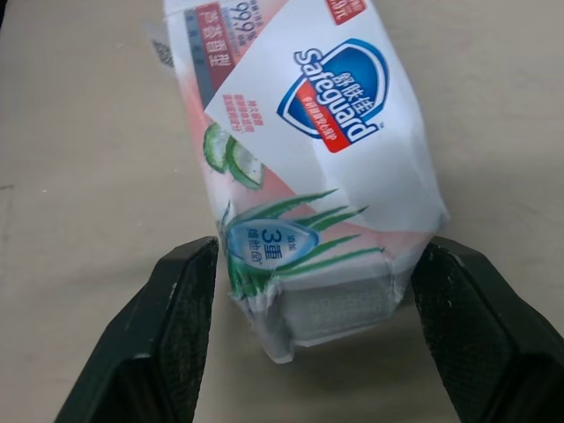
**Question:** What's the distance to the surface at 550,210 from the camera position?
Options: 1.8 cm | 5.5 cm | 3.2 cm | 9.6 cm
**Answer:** 9.6 cm

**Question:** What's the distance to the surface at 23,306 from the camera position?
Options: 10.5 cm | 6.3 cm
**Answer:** 10.5 cm

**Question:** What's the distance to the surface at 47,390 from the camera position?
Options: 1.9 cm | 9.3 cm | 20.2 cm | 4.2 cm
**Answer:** 9.3 cm

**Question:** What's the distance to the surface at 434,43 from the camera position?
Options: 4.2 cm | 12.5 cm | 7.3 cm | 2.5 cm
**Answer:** 12.5 cm

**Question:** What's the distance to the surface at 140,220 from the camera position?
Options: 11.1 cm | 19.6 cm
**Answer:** 11.1 cm

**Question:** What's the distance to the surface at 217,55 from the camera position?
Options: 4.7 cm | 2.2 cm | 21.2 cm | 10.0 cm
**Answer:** 10.0 cm

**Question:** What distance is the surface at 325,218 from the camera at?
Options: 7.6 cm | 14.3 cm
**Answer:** 7.6 cm

